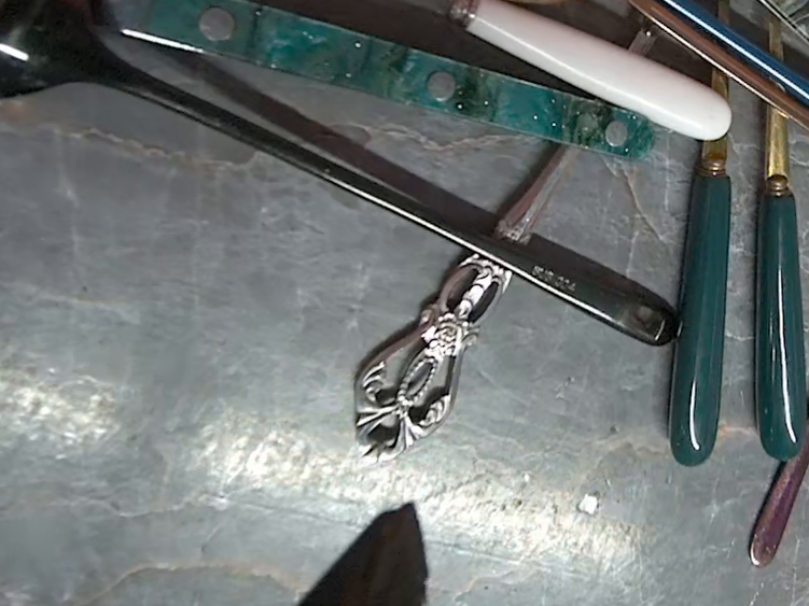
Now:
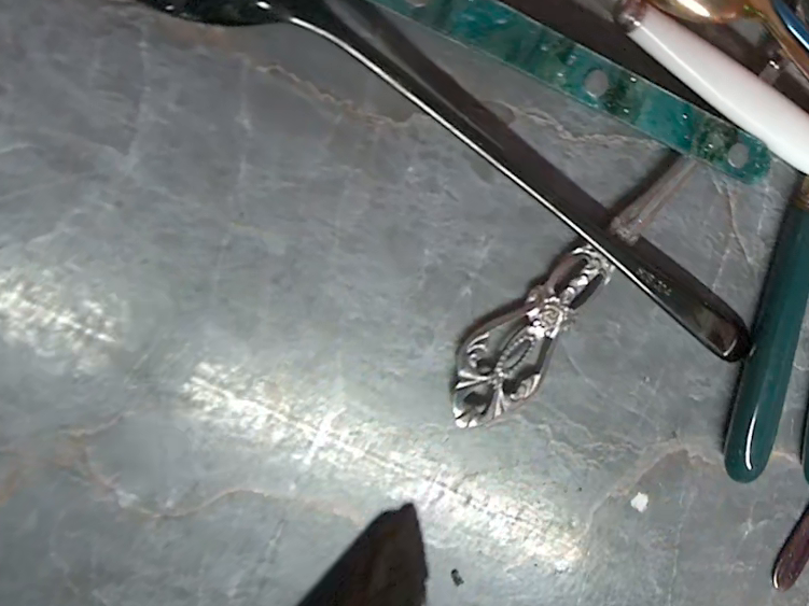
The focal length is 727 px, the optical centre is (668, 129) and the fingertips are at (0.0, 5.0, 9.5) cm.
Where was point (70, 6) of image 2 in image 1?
out of view
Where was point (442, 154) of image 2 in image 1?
[296, 188]
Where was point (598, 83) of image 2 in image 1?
[443, 86]
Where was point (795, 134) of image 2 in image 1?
[678, 101]
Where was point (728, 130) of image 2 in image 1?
[601, 110]
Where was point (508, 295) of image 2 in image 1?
[400, 320]
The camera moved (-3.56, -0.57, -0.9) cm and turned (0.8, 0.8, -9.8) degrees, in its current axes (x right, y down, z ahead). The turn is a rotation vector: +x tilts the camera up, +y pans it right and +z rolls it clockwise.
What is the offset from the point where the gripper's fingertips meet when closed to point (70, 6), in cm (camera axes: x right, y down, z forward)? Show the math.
Same point in image 1: out of view, so can't triangulate
Depth ~ 14.3 cm
Right of the camera = (x - centre x) * depth / focal length = (70 - 668) * 14.3 / 727 = -11.8 cm
Down from the camera = (y - centre y) * depth / focal length = (6 - 129) * 14.3 / 727 = -2.4 cm
Offset = (right, down, depth) - fingertips = (-11.8, -2.4, 14.3) - (0.0, 5.0, 9.5) = (-11.8, -7.4, 4.8) cm
Between the fingers? no
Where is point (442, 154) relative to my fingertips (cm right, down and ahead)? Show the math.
Same point in image 1: (296, 188)
Lens distortion: small
With the camera's turn undone = (296, 188) rotated by (-0.8, -0.8, 9.8) degrees = (277, 133)
Parallax in x = 277 - 442 = -165 px
Pixels from centre = 277 - 668 = -391 px
Depth = (focal length * move right - pixels from centre * move ahead) / parallax = (727 * (-3.56) - (-391) * (-0.9)) / (-165) = (-2588.12 - 351.9) / (-165) = -2940.02 / (-165) = 17.8 cm
Right of the camera = (x - centre x) * depth / focal length = (442 - 668) * 17.8 / 727 = -5.5 cm
Down from the camera = (y - centre y) * depth / focal length = (154 - 129) * 17.8 / 727 = 0.6 cm
Offset = (right, down, depth) - fingertips = (-5.5, 0.6, 17.8) - (0.0, 5.0, 9.5) = (-5.5, -4.4, 8.3) cm
Between the fingers? no
